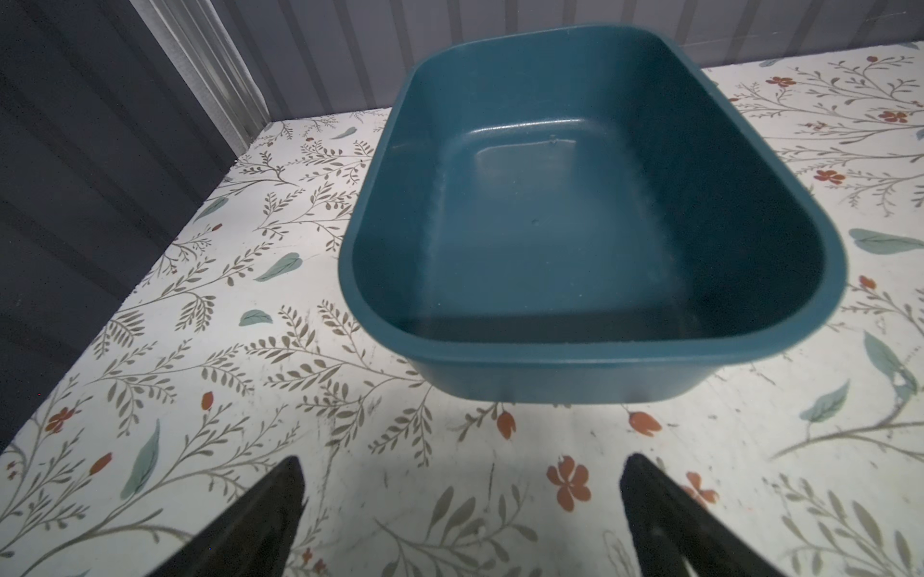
In this image, the teal bin @ (588, 247) sits on the gripper's right.
Looking down the gripper's axis, the fingertips are behind the teal bin @ (588, 247) by twelve centimetres.
